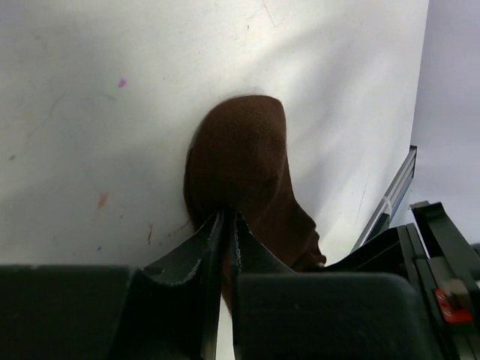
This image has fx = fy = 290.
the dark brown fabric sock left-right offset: Right by 0.005 metres
